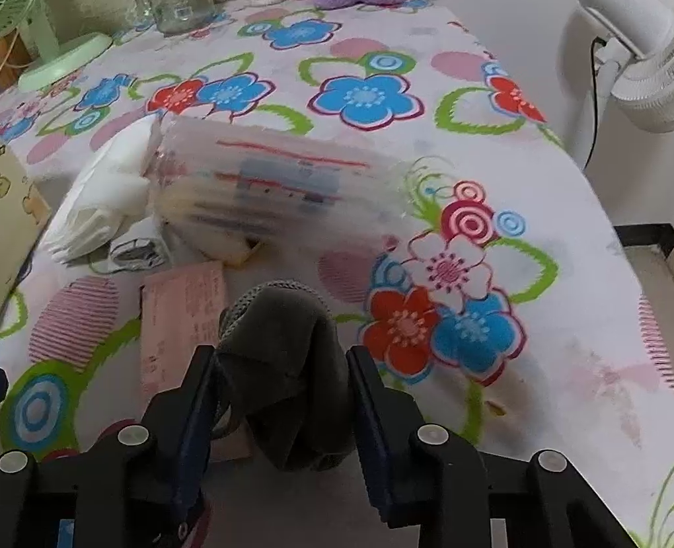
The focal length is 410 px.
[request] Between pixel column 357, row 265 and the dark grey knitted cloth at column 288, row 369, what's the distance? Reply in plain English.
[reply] Just about 9.0 cm.
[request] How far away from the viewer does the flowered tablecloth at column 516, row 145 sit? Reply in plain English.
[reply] Estimated at 22.6 cm.
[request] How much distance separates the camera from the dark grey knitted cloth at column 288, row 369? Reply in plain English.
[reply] The depth is 9.6 cm.
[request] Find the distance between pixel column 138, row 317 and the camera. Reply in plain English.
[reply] It's about 17.1 cm away.
